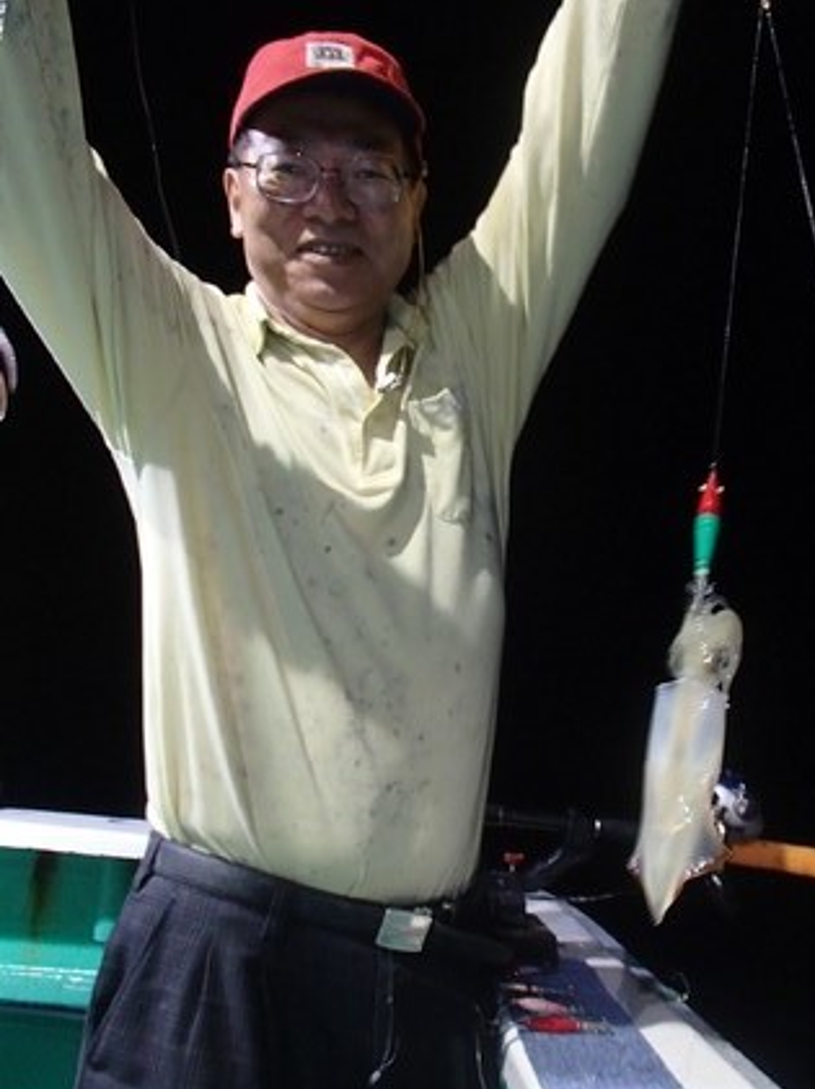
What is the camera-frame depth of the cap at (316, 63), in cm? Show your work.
Edge pixels: (230, 115), (421, 108)
True size across the line of sight ≈ 17.5 cm
Size in pixels = √((421 - 230)² + (115 - 108)²) = 191 px
Focal length ≈ 1000 px
Depth = focal length · true size / size in pixels = 1000 · 17.5 / 191 = 91.6 cm
